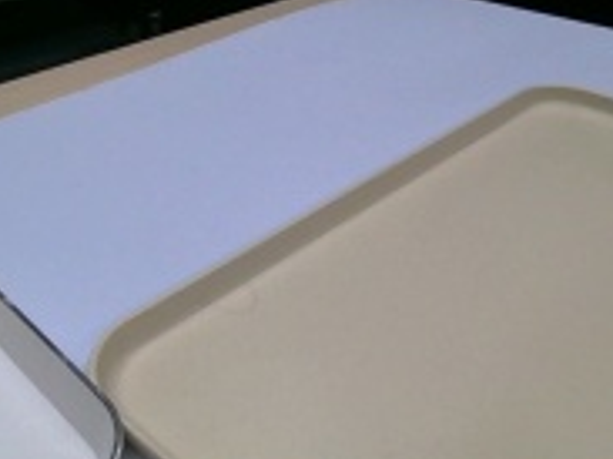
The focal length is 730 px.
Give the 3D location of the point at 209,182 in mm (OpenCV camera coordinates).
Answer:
(-52, -25, 390)

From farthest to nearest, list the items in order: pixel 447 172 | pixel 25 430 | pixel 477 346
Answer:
pixel 447 172 > pixel 477 346 > pixel 25 430

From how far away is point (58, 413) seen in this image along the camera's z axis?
0.250m

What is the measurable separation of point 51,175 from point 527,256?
24.9 centimetres

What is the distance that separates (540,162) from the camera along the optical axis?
1.367 feet

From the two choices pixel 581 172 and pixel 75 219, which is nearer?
pixel 75 219

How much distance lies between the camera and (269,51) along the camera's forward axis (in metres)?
0.570

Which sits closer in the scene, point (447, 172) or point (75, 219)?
point (75, 219)

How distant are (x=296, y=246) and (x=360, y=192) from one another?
51 mm

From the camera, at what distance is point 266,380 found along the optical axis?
265mm

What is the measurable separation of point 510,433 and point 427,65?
35.9 cm

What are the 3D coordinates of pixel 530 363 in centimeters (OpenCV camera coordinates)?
(8.4, 5.0, 27.8)

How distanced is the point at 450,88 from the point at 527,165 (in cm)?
12.0

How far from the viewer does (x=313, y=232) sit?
34.1cm

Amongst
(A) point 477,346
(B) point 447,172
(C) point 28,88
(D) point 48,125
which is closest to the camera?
(A) point 477,346

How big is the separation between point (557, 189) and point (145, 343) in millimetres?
237

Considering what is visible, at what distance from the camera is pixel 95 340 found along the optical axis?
28.3cm

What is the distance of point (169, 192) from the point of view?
1.244 ft

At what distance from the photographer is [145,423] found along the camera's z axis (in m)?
0.246

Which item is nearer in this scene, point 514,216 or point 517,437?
point 517,437

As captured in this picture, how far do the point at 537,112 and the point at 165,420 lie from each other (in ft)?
1.091

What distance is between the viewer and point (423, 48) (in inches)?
23.03

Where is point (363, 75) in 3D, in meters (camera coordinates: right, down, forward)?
(0.041, -0.112, 0.529)
